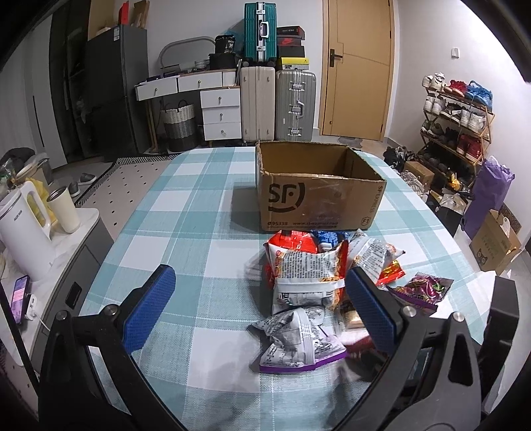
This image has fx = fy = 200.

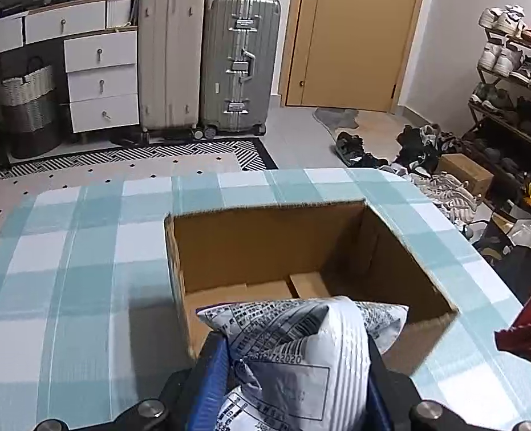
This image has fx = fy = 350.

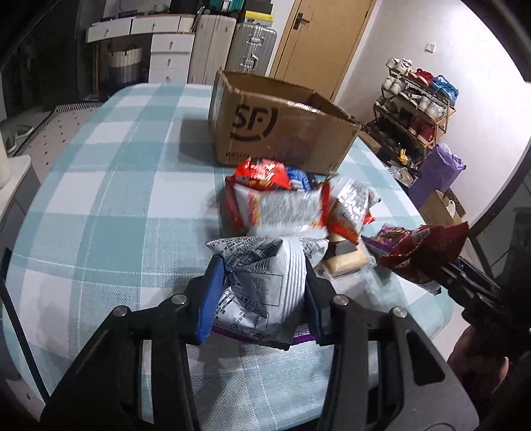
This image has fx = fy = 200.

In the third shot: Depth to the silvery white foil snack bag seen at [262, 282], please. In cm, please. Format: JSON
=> {"estimate_cm": 10.0}
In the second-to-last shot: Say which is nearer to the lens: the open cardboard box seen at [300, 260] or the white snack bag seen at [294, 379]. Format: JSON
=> {"estimate": "white snack bag"}
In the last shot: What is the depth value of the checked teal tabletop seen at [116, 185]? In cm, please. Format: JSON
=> {"estimate_cm": 20.6}
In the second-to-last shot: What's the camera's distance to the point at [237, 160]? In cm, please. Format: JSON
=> {"estimate_cm": 161.2}
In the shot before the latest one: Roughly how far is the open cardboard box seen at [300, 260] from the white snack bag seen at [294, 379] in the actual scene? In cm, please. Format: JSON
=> {"estimate_cm": 28.1}
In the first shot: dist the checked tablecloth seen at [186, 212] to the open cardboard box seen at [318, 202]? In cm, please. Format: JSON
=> {"estimate_cm": 24.8}
